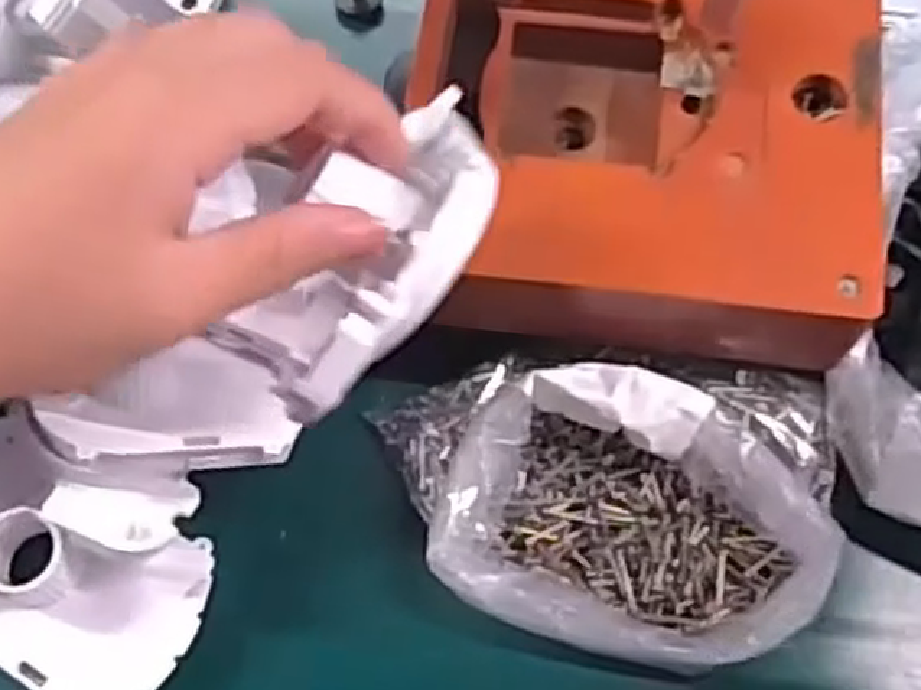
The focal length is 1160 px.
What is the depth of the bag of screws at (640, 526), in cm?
37.2
